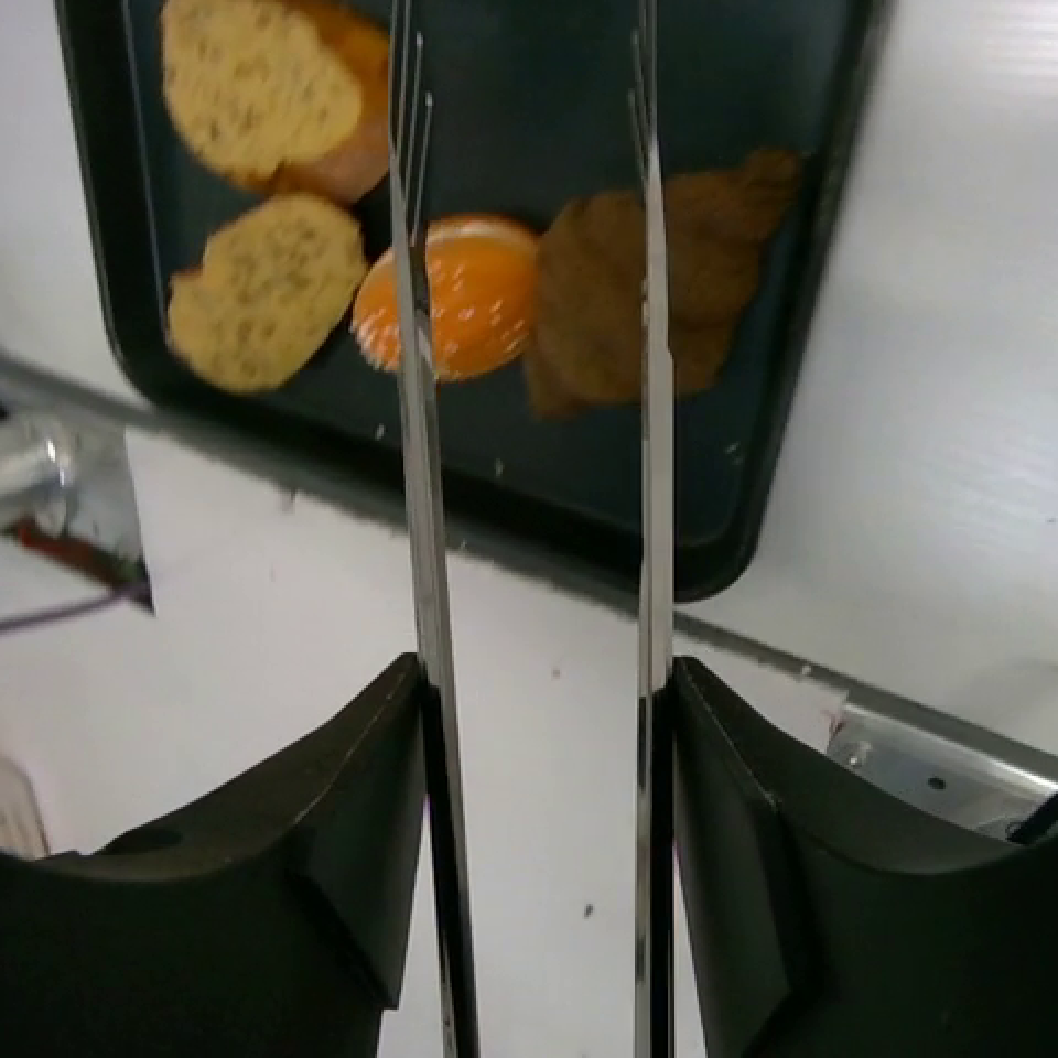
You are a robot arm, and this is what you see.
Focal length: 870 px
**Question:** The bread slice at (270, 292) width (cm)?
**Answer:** 6.2

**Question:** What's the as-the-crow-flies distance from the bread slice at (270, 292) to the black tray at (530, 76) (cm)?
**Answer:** 13.8

